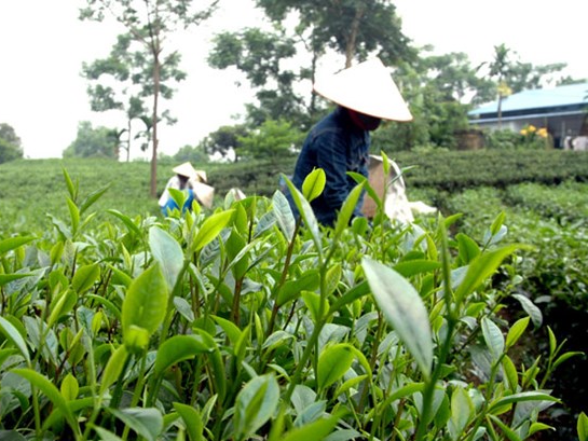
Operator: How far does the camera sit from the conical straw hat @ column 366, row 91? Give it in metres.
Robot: 3.89
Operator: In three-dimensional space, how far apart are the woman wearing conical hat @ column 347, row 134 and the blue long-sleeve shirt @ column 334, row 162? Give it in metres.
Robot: 0.17
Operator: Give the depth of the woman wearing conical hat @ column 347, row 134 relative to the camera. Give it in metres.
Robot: 3.88
